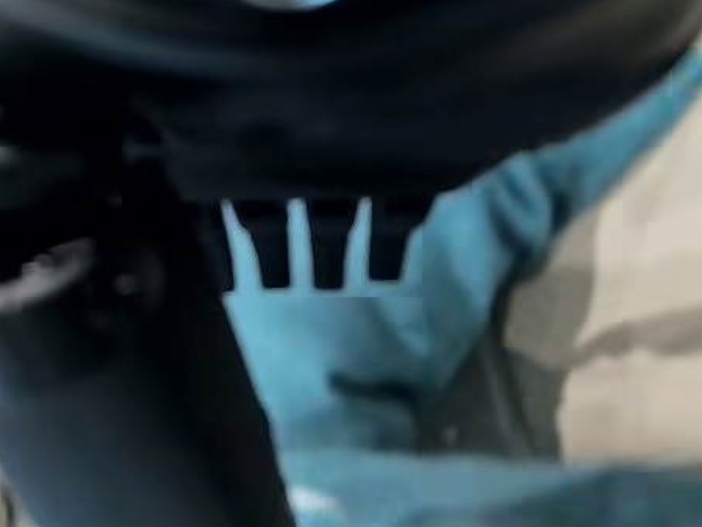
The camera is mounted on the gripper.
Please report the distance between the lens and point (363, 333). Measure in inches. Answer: 10 inches
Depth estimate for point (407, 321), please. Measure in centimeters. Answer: 26 centimeters
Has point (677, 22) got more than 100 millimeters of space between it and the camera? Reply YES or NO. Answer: NO
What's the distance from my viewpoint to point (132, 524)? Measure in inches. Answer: 3 inches
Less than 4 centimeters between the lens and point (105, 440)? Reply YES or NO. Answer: NO
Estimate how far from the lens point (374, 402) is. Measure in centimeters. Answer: 25 centimeters
